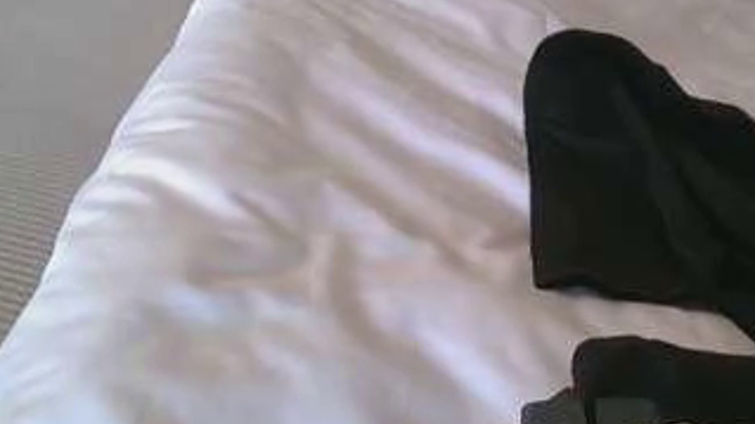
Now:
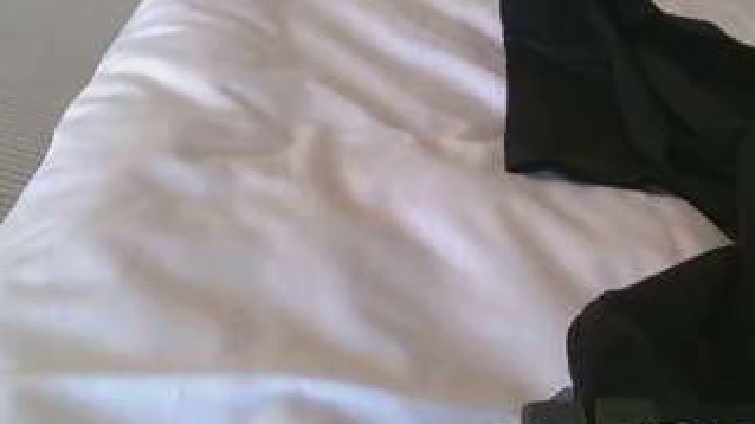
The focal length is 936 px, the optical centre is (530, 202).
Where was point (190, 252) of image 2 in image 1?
[204, 399]
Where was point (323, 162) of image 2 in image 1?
[342, 281]
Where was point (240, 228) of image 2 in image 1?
[256, 367]
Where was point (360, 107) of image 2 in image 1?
[380, 213]
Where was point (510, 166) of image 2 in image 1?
[539, 283]
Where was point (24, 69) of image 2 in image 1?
[25, 147]
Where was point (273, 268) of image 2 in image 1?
[293, 416]
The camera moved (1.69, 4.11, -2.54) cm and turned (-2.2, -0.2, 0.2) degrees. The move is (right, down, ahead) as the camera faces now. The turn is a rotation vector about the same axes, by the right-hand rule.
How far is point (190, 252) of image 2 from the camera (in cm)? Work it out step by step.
In image 1: (204, 399)
Lens distortion: small
Without the rotation = (204, 399) rotated by (2.2, 0.2, -0.2) degrees = (211, 363)
Disparity in y = 363 − 252 = 111 px
Pixels from centre = 363 − 202 = 161 px
Depth = (focal length × move down − pixels from centre × move ahead) / disparity = (936 × 4.11 − 161 × (-2.54)) / 111 = (3846.96 − (-408.94)) / 111 = 4255.9 / 111 = 38.3 cm
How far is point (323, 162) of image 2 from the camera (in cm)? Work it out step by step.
In image 1: (342, 281)
Lens distortion: small
Without the rotation = (342, 281) rotated by (2.2, 0.2, -0.2) degrees = (346, 246)
Disparity in y = 246 − 162 = 84 px
Pixels from centre = 246 − 202 = 44 px
Depth = (focal length × move down − pixels from centre × move ahead) / disparity = (936 × 4.11 − 44 × (-2.54)) / 84 = (3846.96 − (-111.76)) / 84 = 3958.72 / 84 = 47.1 cm
